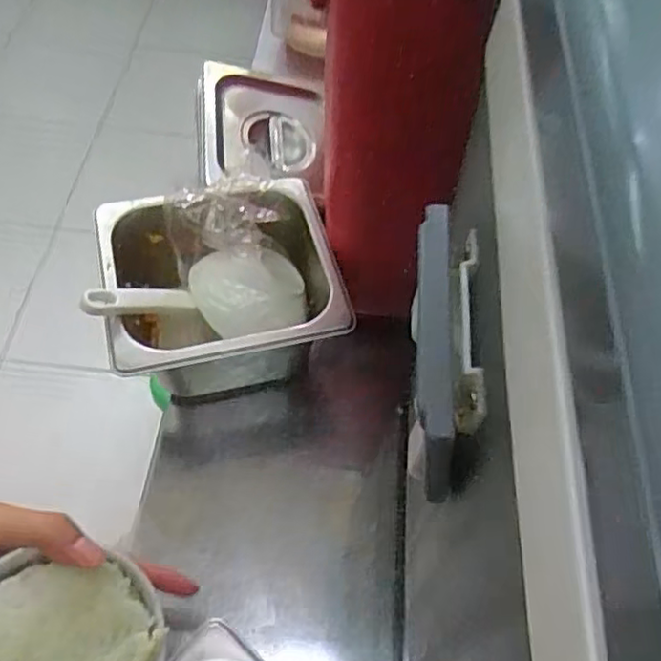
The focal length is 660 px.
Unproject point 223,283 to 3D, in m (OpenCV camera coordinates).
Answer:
(-0.078, -0.035, 0.480)

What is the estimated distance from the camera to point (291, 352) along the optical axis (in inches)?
19.25

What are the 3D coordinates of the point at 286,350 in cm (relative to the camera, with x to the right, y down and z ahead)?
(-3.2, 1.4, 47.9)

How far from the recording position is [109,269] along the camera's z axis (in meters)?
0.484

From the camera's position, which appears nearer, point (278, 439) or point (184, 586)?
point (184, 586)

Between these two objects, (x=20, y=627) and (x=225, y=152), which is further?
(x=225, y=152)

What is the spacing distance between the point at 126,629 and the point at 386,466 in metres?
0.357

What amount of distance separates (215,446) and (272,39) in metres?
0.500

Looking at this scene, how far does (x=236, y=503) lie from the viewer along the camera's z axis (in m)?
0.658

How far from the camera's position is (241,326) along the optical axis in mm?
486

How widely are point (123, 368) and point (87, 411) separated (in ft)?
3.997

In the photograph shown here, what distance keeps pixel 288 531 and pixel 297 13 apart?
584 millimetres

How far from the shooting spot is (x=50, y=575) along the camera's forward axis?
0.315 m

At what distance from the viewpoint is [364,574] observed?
668 mm

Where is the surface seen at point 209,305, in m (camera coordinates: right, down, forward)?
(-0.090, -0.019, 0.487)

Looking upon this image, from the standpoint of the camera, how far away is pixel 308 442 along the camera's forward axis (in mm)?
631

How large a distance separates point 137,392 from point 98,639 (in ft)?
4.205

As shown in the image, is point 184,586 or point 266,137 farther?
point 266,137

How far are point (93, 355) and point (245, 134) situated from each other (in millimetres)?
1329

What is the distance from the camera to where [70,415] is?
157.6cm

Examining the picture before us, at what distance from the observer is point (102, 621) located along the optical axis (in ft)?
1.044

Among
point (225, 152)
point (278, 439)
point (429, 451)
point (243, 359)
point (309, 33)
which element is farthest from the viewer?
point (309, 33)

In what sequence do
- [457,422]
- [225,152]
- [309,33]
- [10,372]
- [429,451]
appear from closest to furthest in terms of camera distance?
[457,422] → [429,451] → [225,152] → [309,33] → [10,372]
